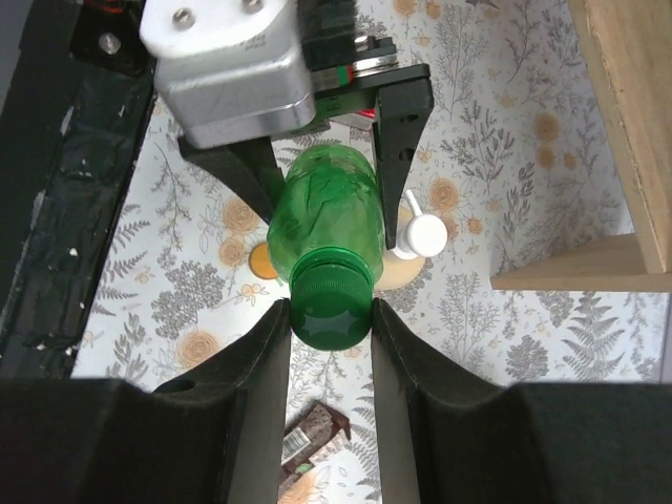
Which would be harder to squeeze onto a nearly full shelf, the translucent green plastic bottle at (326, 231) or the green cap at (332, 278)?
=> the translucent green plastic bottle
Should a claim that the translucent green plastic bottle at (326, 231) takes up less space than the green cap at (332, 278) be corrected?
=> yes
